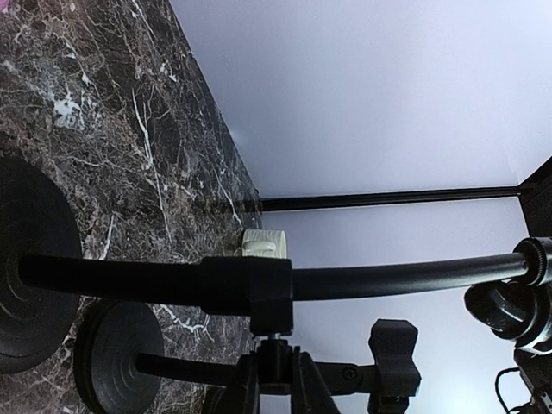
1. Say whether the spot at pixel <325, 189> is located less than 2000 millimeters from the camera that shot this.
Yep.
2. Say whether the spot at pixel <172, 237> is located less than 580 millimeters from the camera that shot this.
Yep.
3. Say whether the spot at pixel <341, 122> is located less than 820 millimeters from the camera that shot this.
Yep.
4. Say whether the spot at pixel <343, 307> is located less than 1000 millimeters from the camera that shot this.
Yep.
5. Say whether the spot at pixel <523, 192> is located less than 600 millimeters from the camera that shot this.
Nope.
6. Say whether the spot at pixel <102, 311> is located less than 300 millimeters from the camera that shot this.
Yep.
